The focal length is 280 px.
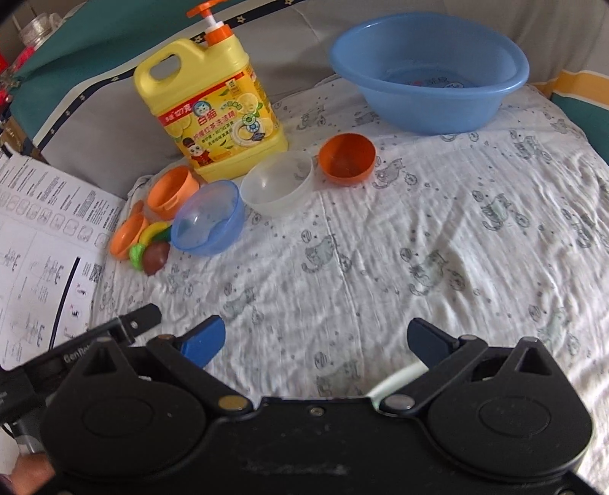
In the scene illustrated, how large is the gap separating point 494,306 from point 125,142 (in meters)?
0.697

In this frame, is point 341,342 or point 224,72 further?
point 224,72

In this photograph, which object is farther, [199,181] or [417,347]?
[199,181]

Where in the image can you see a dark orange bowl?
(347, 159)

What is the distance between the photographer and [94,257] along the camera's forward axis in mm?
475

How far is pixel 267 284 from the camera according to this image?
291 millimetres

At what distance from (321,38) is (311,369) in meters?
0.492

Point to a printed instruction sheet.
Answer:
[42,244]

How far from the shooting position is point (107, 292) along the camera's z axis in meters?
0.391

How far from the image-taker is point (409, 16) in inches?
12.74

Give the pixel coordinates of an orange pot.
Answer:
(171,189)

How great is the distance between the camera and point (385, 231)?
0.916 feet

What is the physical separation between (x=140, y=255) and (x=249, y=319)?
0.224 metres

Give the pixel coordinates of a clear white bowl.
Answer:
(278, 189)

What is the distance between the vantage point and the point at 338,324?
0.803ft

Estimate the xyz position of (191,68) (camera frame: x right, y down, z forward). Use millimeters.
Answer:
(-150, -221, 266)

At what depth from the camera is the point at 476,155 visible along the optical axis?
0.289 meters

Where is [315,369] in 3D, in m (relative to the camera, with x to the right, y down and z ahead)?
(0.000, 0.101, 0.228)

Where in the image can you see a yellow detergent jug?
(213, 114)

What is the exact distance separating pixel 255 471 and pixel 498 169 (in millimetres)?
348

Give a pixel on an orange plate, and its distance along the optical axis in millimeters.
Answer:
[126,236], 435 millimeters

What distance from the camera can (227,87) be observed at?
293 mm

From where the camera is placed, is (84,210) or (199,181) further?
(84,210)
